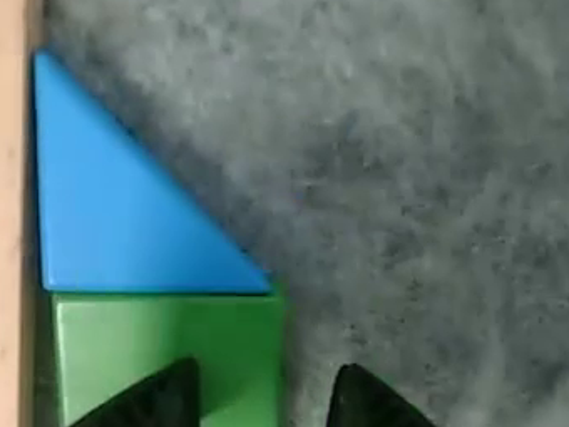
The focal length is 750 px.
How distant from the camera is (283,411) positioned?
0.412 feet

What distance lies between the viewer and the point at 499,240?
0.388ft

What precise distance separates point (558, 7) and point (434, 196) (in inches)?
1.21

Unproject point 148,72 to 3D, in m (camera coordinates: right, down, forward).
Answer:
(-0.020, -0.020, 0.110)

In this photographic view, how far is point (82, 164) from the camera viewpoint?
0.105 metres

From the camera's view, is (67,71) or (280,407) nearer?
(67,71)

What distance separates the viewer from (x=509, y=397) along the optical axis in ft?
0.407

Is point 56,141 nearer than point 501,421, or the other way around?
point 56,141

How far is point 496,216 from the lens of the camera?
117 mm

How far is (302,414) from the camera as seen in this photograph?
0.126 meters

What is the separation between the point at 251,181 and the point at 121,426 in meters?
0.041

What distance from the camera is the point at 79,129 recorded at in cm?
10.4

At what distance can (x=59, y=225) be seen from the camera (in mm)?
106

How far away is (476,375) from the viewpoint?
0.123 meters

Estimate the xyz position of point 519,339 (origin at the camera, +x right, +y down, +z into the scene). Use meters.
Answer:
(0.038, 0.020, 0.122)

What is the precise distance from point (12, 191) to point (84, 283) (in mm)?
17

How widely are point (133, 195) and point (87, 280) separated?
0.015 m

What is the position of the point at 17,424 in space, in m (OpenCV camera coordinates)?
(-0.042, 0.033, 0.114)

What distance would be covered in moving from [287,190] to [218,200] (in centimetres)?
1.1
